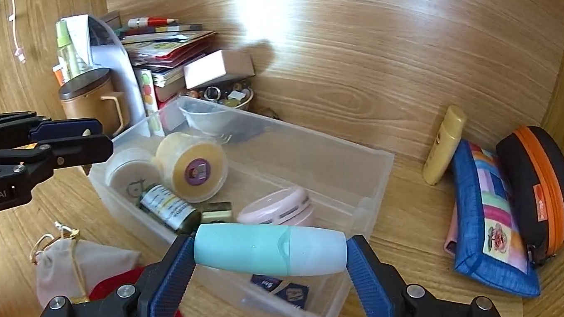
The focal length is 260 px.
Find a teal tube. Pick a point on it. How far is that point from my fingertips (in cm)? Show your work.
Where the fingertips would meet: pixel (270, 247), depth ≈ 12.9 cm
Teal tube: pixel (270, 250), depth ≈ 10.6 cm
Forward = object depth − fingertip depth = 10.6 − 12.9 = -2.3 cm
Right of the fingertips ≈ 0.0 cm
Down from the fingertips ≈ -0.5 cm
Total distance = √(forward² + right² + down²) = √((-2.3)² + 0.0² + (-0.5)²) = 2.4 cm
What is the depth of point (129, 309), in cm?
6.5
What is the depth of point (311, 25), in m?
0.28
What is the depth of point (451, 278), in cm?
18.6
